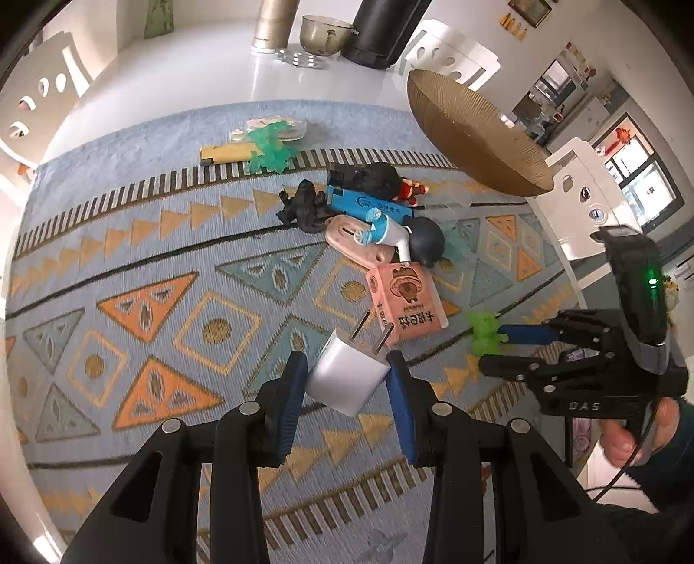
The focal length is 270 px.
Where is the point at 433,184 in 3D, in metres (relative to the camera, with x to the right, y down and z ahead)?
(0.103, -0.121, 0.278)

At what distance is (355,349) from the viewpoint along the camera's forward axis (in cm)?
10.3

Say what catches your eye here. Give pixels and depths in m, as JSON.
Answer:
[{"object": "big brown ribbed bowl", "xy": [473, 130], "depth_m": 0.380}, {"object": "cartoon bear", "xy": [409, 295], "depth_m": 0.183}]

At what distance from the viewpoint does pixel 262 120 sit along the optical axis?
213mm

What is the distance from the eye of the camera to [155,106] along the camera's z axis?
0.209m

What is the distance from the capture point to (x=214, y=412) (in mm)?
134

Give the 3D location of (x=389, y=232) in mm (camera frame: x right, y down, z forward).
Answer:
(32, -41, 184)

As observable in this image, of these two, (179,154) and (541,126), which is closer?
(179,154)

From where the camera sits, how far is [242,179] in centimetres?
20.2

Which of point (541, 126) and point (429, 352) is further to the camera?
point (541, 126)

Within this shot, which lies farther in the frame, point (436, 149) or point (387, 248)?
point (436, 149)

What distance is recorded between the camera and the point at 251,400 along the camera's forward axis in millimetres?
145

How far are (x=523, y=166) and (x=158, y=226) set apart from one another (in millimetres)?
505

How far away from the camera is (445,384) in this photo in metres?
0.187

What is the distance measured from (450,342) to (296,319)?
0.408 ft

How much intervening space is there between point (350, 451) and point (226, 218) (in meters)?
0.187

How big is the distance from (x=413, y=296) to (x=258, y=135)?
7.19 inches

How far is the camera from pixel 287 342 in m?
0.166
